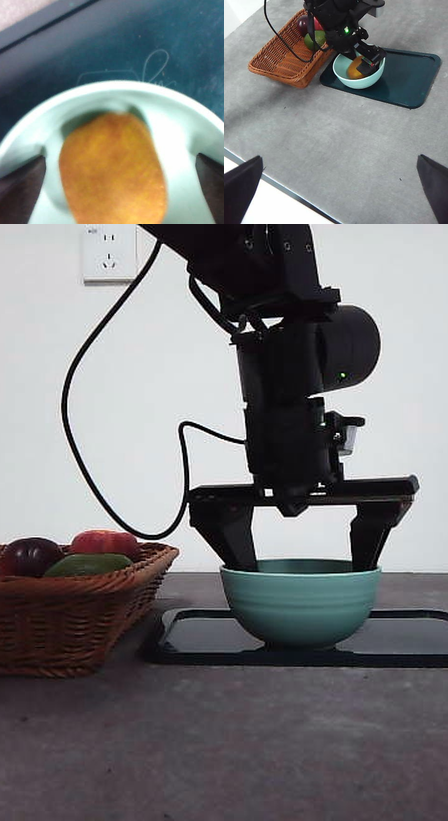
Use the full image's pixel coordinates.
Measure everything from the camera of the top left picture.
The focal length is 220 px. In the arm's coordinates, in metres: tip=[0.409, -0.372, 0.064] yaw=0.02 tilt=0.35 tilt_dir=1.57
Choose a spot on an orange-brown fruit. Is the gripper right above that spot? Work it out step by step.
Orange-brown fruit: pixel (111, 177)
Going straight down, the gripper lands at: (123, 160)
Offset right in the image ≈ -0.006 m
Offset up in the image ≈ -0.003 m
Image right, in the arm's axes = (cos(yaw), sin(yaw)) = (cos(0.02), sin(0.02)) = (1.000, 0.020)
Image up, in the arm's axes = (-sin(yaw), cos(yaw)) = (-0.020, 1.000)
Move = offset right × image right + offset up × image up = -0.006 × (1.000, 0.020) + (-0.003) × (-0.020, 1.000) = (-0.006, -0.003) m
Goal = tip + move = (0.409, -0.372) + (-0.006, -0.003) = (0.403, -0.375) m
Length of the move = √((-0.006)² + (-0.003)²) = 0.007 m
Lined up (within 0.02 m)? 0.007 < 0.02, so yes
